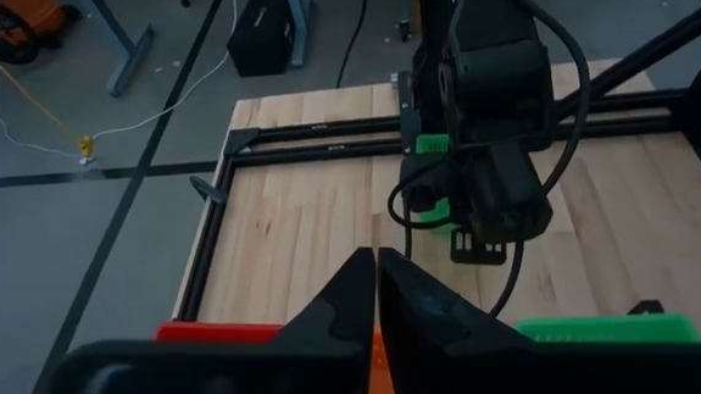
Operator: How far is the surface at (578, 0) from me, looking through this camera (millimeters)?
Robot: ~2289 mm
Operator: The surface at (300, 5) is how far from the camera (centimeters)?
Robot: ~237.4 cm
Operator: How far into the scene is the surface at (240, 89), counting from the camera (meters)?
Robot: ~2.329 m
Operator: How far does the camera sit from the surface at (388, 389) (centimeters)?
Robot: ~31.2 cm
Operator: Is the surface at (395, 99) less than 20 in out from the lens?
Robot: no
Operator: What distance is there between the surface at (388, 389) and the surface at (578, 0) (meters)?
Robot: ~2.689 m
